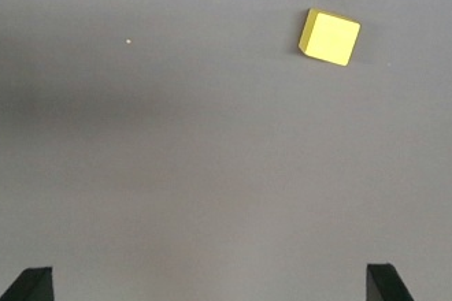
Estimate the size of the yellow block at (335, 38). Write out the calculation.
Real size ≈ 5.7 cm
Edge pixels: (304, 30), (354, 44)
Size in the image = √((354 - 304)² + (44 - 30)²) = 52 px
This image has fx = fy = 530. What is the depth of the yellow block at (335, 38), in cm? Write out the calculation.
Distance = focal length × real size / size in the image = 530 × 5.7 / 52 = 58.1 cm
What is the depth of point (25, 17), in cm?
60.3
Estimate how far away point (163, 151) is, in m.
0.653
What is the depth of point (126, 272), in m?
0.694
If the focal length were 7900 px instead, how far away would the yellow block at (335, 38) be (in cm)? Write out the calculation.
Distance = focal length × real size / size in the image = 7900 × 5.7 / 52 = 866.0 cm
